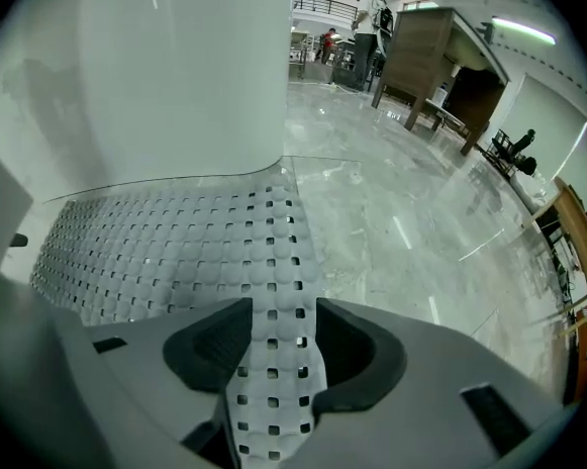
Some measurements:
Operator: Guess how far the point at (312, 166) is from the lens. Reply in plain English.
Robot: From where the picture was taken, the point at (312, 166) is about 11.4 inches away.
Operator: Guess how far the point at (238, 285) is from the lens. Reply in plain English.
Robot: From where the picture was taken, the point at (238, 285) is about 6.1 inches away.
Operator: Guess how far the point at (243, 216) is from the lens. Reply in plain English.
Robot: From where the picture was taken, the point at (243, 216) is about 8.0 inches away.
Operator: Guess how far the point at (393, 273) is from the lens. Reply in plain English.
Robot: From where the picture was taken, the point at (393, 273) is about 7.2 inches away.
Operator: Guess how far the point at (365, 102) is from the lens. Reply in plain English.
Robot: From where the picture was taken, the point at (365, 102) is about 35.8 inches away.
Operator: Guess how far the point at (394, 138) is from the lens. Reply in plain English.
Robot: From where the picture was taken, the point at (394, 138) is about 19.1 inches away.
